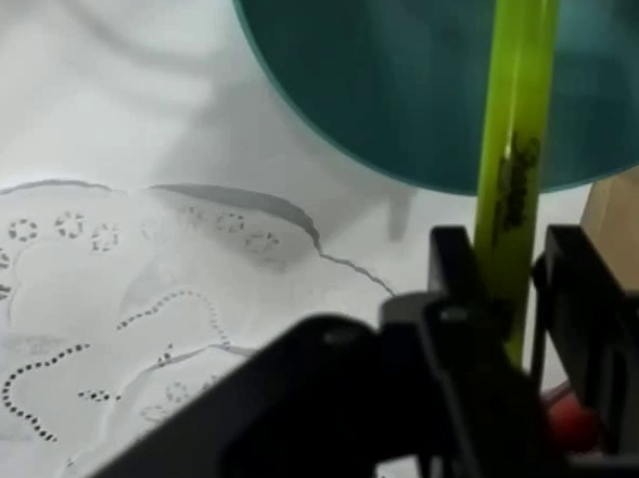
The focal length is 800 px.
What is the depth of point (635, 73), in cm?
27.6
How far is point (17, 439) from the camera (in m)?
0.346
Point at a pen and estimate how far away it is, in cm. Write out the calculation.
Pixel: (524, 17)
Edge pixels: (488, 83), (550, 89)
Size in the image = sqrt((550 - 488)^2 + (89 - 83)^2) = 62 px
Physical size ≈ 1.2 cm
Depth = focal length * physical size / size in the image = 800 * 1.2 / 62 = 15.5 cm
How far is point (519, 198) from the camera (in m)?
0.157
